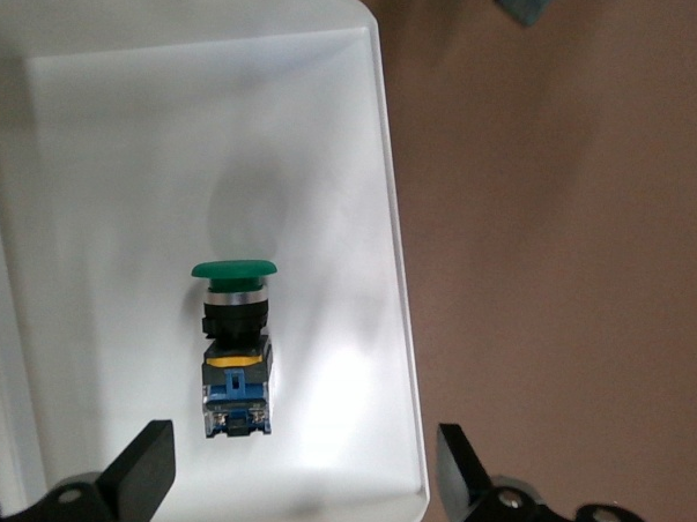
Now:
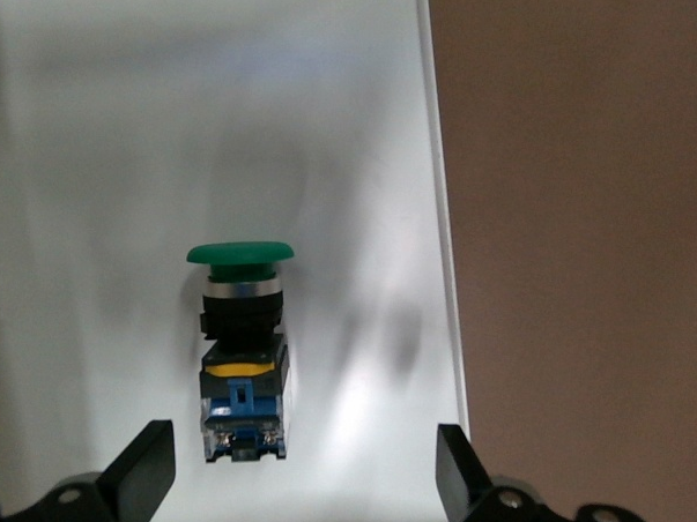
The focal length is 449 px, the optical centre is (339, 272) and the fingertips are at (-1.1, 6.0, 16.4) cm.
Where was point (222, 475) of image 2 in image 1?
[219, 448]
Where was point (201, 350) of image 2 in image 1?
[203, 346]
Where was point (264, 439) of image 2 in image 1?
[253, 418]
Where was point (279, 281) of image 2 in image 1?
[265, 291]
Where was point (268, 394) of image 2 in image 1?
[257, 381]
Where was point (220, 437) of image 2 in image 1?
[217, 417]
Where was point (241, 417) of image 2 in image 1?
[234, 400]
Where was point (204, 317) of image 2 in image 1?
[205, 320]
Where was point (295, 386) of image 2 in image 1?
[278, 373]
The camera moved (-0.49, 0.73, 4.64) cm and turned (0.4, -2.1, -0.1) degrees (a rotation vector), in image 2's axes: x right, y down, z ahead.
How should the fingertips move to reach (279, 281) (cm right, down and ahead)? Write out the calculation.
In image 1: (265, 291)
Lens distortion: small
With the camera's turn undone = (265, 291) rotated by (-0.4, 2.1, 0.1) degrees = (282, 294)
Parallax in y = 294 − 281 = 13 px
Pixels from centre = 294 − 272 = 22 px
Depth = (focal length × move down − pixels from centre × move ahead) / parallax = (449 × 0.73 − 22 × 4.64) / 13 = (327.77 − 102.08) / 13 = 225.69 / 13 = 17.4 cm
Right of the camera = (x − centre x) × depth / focal length = (279 − 339) × 17.4 / 449 = -2.3 cm
Down from the camera = (y − centre y) × depth / focal length = (281 − 272) × 17.4 / 449 = 0.3 cm
Offset = (right, down, depth) − fingertips = (-2.3, 0.3, 17.4) − (-1.1, 6.0, 16.4) = (-1.2, -5.7, 1.0) cm
Between the fingers? no
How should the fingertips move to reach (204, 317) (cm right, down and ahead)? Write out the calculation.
In image 1: (205, 320)
Lens distortion: small
With the camera's turn undone = (205, 320) rotated by (-0.4, 2.1, 0.1) degrees = (223, 322)
Parallax in x = 223 − 204 = 19 px
Pixels from centre = 223 − 339 = -116 px
Depth = (focal length × move right − pixels from centre × move ahead) / parallax = (449 × (-0.49) − (-116) × 4.64) / 19 = (-220.01 − (-538.24)) / 19 = 318.23 / 19 = 16.7 cm
Right of the camera = (x − centre x) × depth / focal length = (204 − 339) × 16.7 / 449 = -5.0 cm
Down from the camera = (y − centre y) × depth / focal length = (317 − 272) × 16.7 / 449 = 1.7 cm
Offset = (right, down, depth) − fingertips = (-5.0, 1.7, 16.7) − (-1.1, 6.0, 16.4) = (-3.9, -4.3, 0.3) cm
Between the fingers? no
